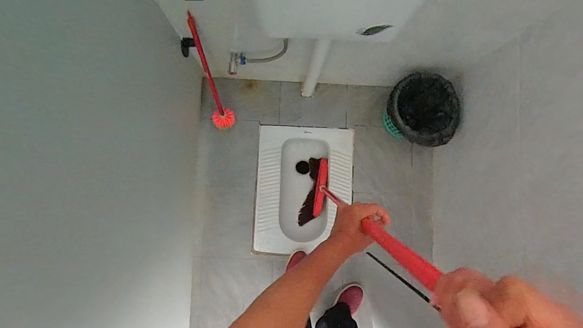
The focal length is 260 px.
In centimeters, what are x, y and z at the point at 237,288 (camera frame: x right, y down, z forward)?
(-23.9, 54.8, 116.6)

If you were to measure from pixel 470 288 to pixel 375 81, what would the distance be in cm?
115.6

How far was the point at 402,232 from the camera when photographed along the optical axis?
1188 mm

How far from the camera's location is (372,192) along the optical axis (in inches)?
48.52

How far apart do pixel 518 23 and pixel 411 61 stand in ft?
1.15

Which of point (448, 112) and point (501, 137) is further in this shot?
point (448, 112)

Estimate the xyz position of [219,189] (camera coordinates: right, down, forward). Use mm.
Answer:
(-327, 117, 1195)

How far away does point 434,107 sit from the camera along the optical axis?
1.08m

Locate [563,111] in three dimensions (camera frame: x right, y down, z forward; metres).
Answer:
(0.680, -0.132, 0.659)

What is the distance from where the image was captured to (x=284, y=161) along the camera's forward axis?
54.99 inches

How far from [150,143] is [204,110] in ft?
0.89

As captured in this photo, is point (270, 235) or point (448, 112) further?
point (270, 235)

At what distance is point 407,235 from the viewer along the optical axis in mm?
1183

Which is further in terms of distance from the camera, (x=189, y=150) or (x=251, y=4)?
(x=189, y=150)

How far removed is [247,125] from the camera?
124.1 cm

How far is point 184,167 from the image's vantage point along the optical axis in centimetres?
110.2

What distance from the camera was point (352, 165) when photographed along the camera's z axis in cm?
124.8

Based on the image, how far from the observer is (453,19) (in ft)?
2.98

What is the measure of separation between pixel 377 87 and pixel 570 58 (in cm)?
63.7

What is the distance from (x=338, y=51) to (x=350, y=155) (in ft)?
1.54

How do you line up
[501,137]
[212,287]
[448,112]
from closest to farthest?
[501,137] < [448,112] < [212,287]

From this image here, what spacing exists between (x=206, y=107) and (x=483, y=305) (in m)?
1.15

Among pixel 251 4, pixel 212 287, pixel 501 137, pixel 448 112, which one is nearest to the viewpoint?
pixel 501 137
